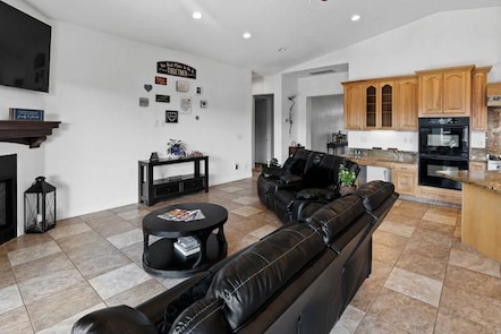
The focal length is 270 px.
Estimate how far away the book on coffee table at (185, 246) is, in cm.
271.7
